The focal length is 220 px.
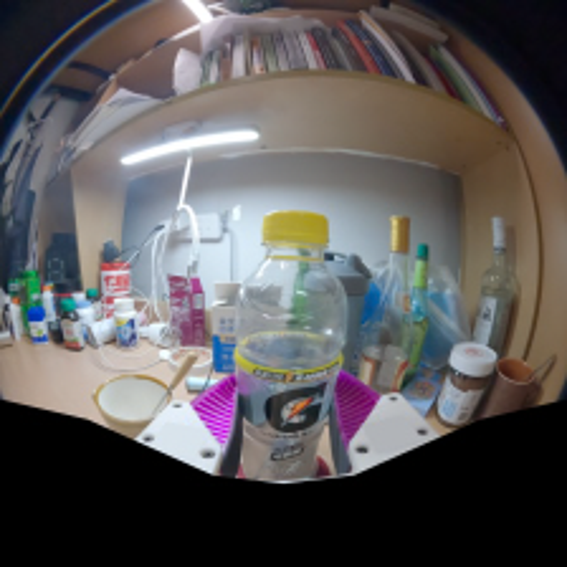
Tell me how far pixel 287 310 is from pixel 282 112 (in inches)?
13.74

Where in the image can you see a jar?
[467,380]

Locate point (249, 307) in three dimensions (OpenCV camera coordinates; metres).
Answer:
(-0.017, 0.012, 0.106)

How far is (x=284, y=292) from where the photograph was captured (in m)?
0.102

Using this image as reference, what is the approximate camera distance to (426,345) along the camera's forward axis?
339mm

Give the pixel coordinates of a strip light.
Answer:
[188,148]

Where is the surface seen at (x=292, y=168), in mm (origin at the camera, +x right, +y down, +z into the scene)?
(22, -334, 589)

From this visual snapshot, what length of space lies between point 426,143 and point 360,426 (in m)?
0.474

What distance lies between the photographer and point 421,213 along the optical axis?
54.7cm

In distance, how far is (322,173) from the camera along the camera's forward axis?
579 mm

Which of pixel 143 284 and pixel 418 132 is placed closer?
pixel 418 132

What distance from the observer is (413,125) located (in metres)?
0.253

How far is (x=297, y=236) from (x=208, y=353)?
16.06 inches

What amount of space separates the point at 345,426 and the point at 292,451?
0.070 metres

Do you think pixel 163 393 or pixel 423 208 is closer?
pixel 163 393

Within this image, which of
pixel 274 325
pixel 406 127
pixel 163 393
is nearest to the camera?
pixel 274 325

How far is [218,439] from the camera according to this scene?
69mm

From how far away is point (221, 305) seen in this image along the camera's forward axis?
14.68 inches

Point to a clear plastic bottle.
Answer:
[289,342]

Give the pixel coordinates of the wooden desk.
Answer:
(51,380)

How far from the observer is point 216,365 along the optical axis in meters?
0.376
